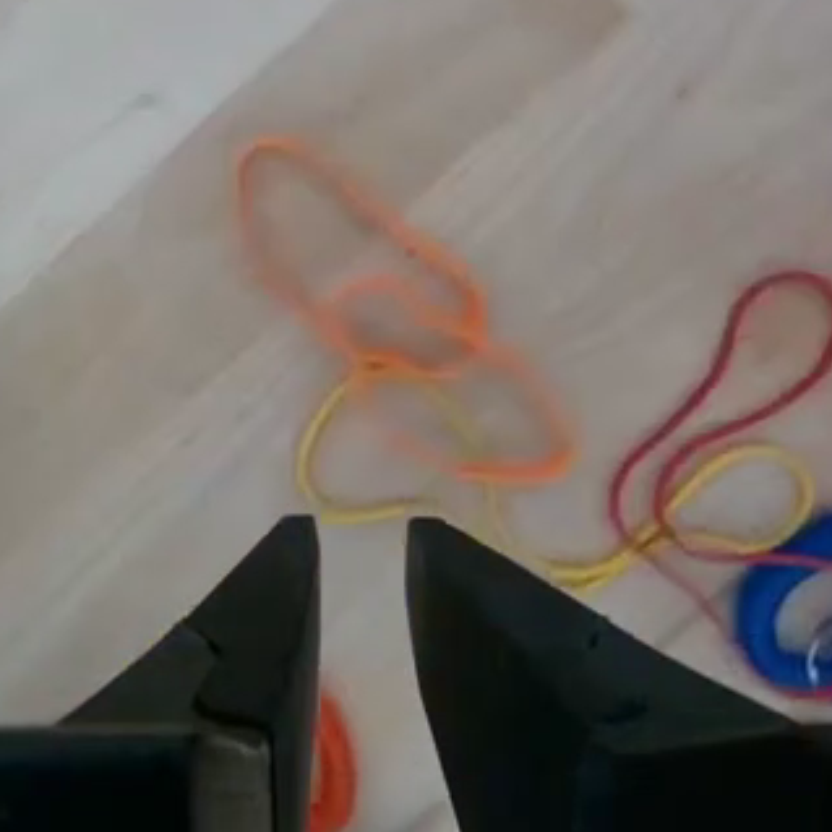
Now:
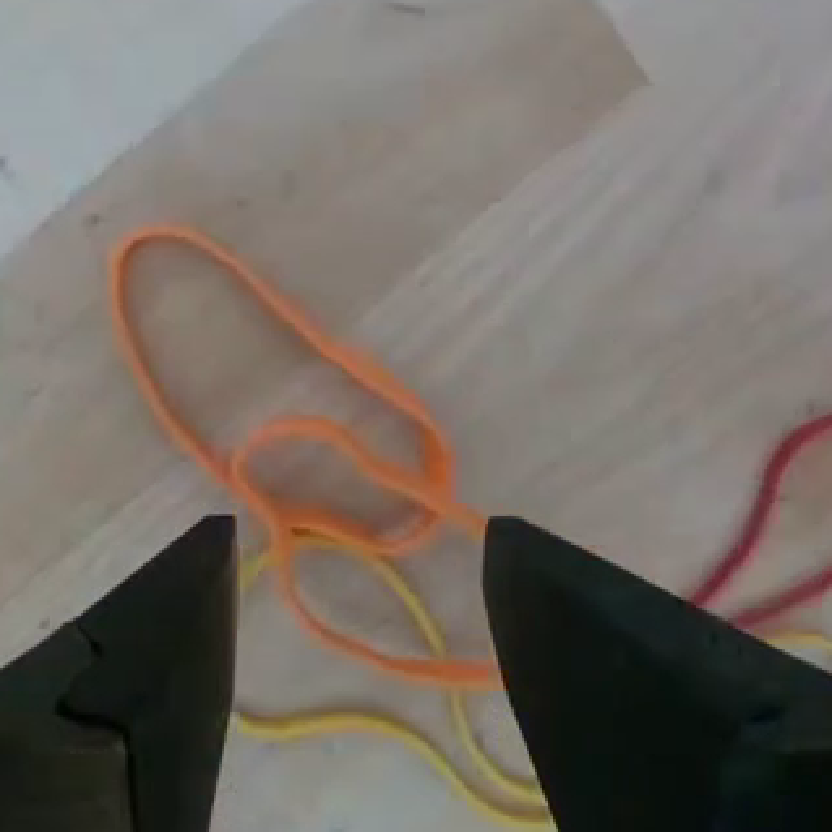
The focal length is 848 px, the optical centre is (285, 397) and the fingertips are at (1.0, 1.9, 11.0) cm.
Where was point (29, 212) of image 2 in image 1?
[173, 132]
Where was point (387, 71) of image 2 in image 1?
[429, 19]
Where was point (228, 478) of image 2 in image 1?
[322, 326]
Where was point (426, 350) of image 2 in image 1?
[466, 226]
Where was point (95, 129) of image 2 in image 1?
[218, 69]
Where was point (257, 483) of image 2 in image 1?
[343, 329]
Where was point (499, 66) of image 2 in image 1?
[513, 12]
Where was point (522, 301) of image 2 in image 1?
[539, 187]
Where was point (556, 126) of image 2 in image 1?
[559, 54]
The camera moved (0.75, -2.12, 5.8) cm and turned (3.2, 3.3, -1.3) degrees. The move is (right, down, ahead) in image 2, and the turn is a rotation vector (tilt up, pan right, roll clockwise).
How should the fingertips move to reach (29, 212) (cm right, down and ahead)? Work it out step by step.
In image 1: (173, 132)
Lens distortion: small
Without the rotation = (173, 132) rotated by (-3.2, -3.3, 1.3) degrees = (131, 178)
Disparity in x = 131 - 29 = 102 px
Pixels from centre = 131 - 285 = -154 px
Depth = (focal length * move right - pixels from centre * move ahead) / disparity = (848 * 0.75 - (-154) * 5.8) / 102 = (636 - (-893.2)) / 102 = 1529.2 / 102 = 15.0 cm
Right of the camera = (x - centre x) * depth / focal length = (29 - 285) * 15.0 / 848 = -4.5 cm
Down from the camera = (y - centre y) * depth / focal length = (212 - 397) * 15.0 / 848 = -3.3 cm
Offset = (right, down, depth) - fingertips = (-4.5, -3.3, 15.0) - (1.0, 1.9, 11.0) = (-5.5, -5.2, 4.0) cm
Would closing now pinch that exact spot? no
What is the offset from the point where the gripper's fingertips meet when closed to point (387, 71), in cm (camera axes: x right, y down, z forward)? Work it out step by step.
In image 1: (429, 19)
Lens distortion: small
Without the rotation = (429, 19) rotated by (-3.2, -3.3, 1.3) degrees = (384, 80)
Disparity in y = 80 - 71 = 9 px, too small to triangulate
Estimated depth: about 14.7 cm
Right of the camera = (x - centre x) * depth / focal length = (387 - 285) * 14.7 / 848 = 1.8 cm
Down from the camera = (y - centre y) * depth / focal length = (71 - 397) * 14.7 / 848 = -5.7 cm
Offset = (right, down, depth) - fingertips = (1.8, -5.7, 14.7) - (1.0, 1.9, 11.0) = (0.8, -7.6, 3.7) cm
Would closing now pinch that exact spot? no
